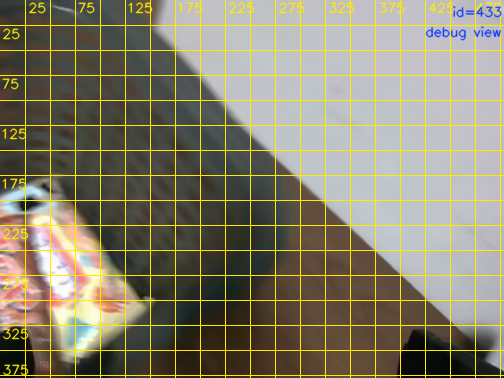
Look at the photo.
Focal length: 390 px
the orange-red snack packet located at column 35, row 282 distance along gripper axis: 9.4 inches
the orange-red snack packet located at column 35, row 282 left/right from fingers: 6.9 inches left
